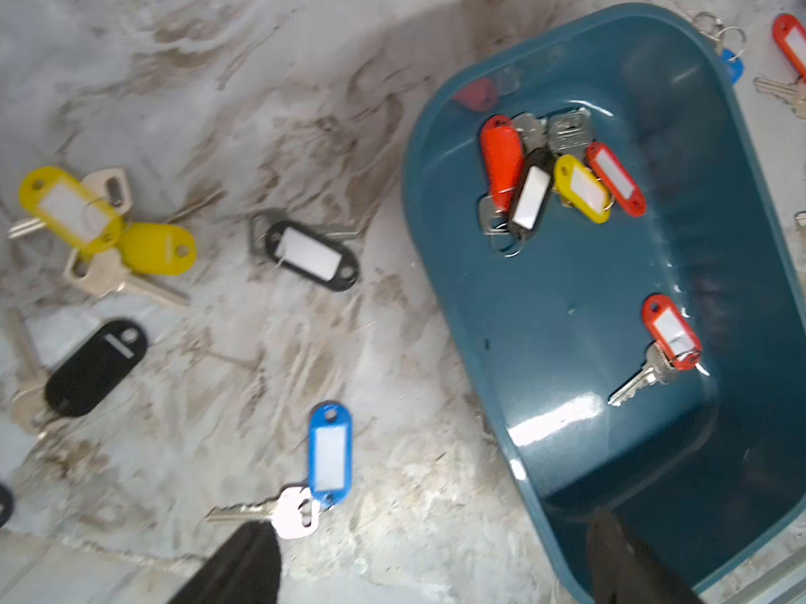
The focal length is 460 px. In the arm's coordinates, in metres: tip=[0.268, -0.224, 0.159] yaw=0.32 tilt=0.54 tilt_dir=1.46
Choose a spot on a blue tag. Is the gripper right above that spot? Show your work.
Blue tag: pixel (332, 421)
Where the gripper would land: (367, 392)
Gap right in the image ≈ -0.018 m
Gap up in the image ≈ -0.012 m
Image right, in the arm's axes = (cos(yaw), sin(yaw)) = (cos(0.32), sin(0.32)) = (0.949, 0.315)
Image up, in the arm's axes = (-sin(yaw), cos(yaw)) = (-0.315, 0.949)
Move = gap right × image right + gap up × image up = -0.018 × (0.949, 0.315) + (-0.012) × (-0.315, 0.949) = (-0.013, -0.017) m
Target = tip + move = (0.268, -0.224) + (-0.013, -0.017) = (0.255, -0.241) m
Length of the move = √((-0.013)² + (-0.017)²) = 0.021 m
Lined up (within 0.02 m)? 0.021 ≥ 0.02, so no
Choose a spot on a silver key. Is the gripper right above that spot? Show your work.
Silver key: pixel (291, 511)
Where the gripper would land: (367, 392)
Gap right in the image ≈ -0.037 m
Gap up in the image ≈ -0.054 m
Image right, in the arm's axes = (cos(yaw), sin(yaw)) = (cos(0.32), sin(0.32)) = (0.949, 0.315)
Image up, in the arm's axes = (-sin(yaw), cos(yaw)) = (-0.315, 0.949)
Move = gap right × image right + gap up × image up = -0.037 × (0.949, 0.315) + (-0.054) × (-0.315, 0.949) = (-0.018, -0.063) m
Target = tip + move = (0.268, -0.224) + (-0.018, -0.063) = (0.250, -0.287) m
Length of the move = √((-0.018)² + (-0.063)²) = 0.066 m
Lined up (within 0.02 m)? 0.066 ≥ 0.02, so no
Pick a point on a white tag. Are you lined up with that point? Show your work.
White tag: pixel (607, 164)
Where the gripper would land: (367, 392)
Gap right in the image ≈ 0.133 m
Gap up in the image ≈ 0.116 m
Image right, in the arm's axes = (cos(yaw), sin(yaw)) = (cos(0.32), sin(0.32)) = (0.949, 0.315)
Image up, in the arm's axes = (-sin(yaw), cos(yaw)) = (-0.315, 0.949)
Move = gap right × image right + gap up × image up = 0.133 × (0.949, 0.315) + 0.116 × (-0.315, 0.949) = (0.090, 0.152) m
Target = tip + move = (0.268, -0.224) + (0.090, 0.152) = (0.358, -0.072) m
Length of the move = √(0.090² + 0.152²) = 0.177 m
Lined up (within 0.02 m)? 0.177 ≥ 0.02, so no
